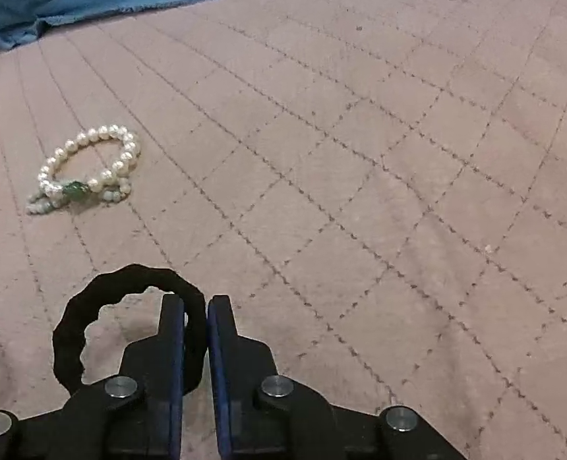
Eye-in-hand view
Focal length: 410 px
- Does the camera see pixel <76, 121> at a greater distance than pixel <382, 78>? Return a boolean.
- true
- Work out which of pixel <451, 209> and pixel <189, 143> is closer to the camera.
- pixel <451, 209>
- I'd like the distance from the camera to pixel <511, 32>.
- 22 cm
